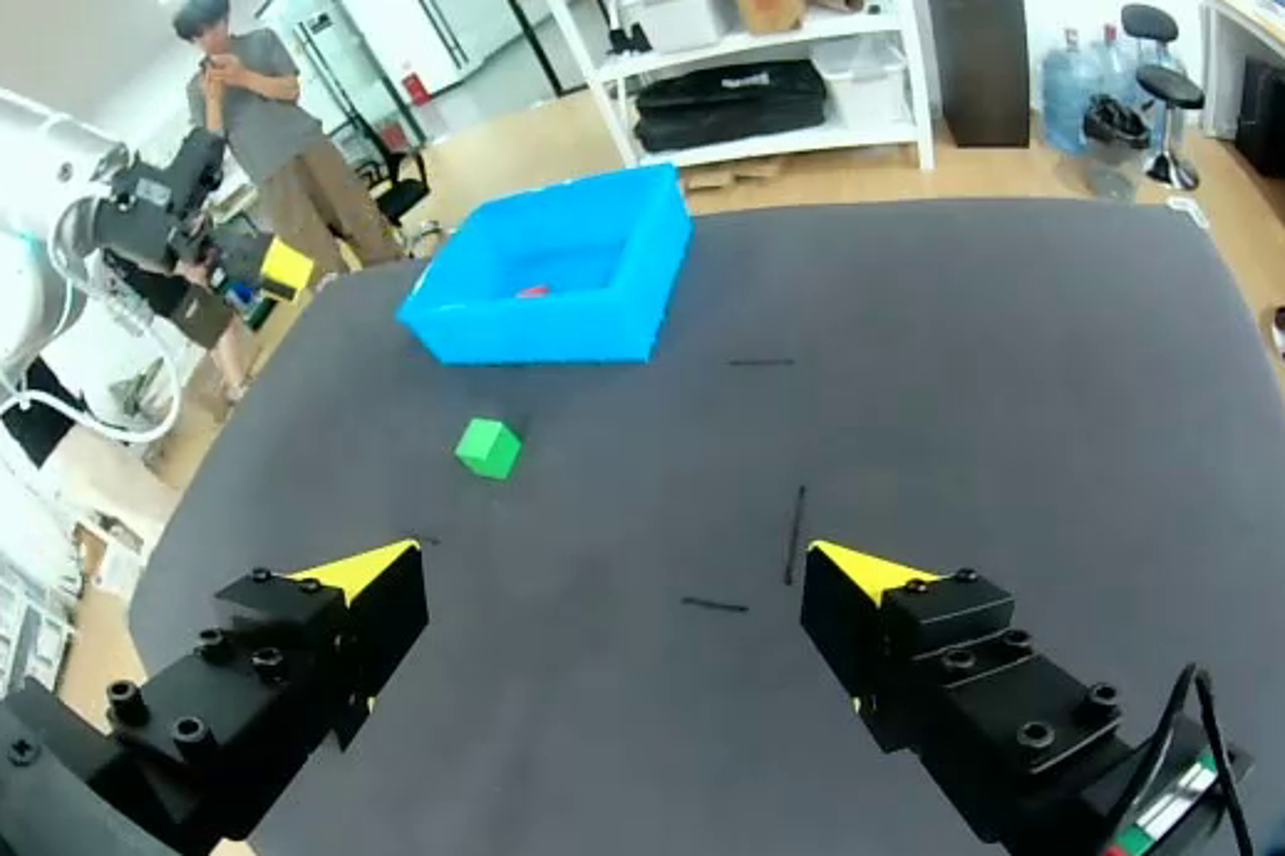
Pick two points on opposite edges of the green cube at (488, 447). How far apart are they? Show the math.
Actual size: about 4.5 cm
Edge pixels: (461, 434), (517, 462)
Size in pixels = sqrt((517 - 461)^2 + (462 - 434)^2) = 63 px
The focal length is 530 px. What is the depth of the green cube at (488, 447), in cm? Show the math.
Distance = focal length * actual size / size in pixels = 530 * 4.5 / 63 = 37.9 cm
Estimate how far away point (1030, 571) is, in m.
0.190
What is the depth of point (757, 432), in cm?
31.2
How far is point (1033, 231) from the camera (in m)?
0.316
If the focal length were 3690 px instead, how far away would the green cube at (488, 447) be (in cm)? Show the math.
Distance = focal length * actual size / size in pixels = 3690 * 4.5 / 63 = 263.6 cm
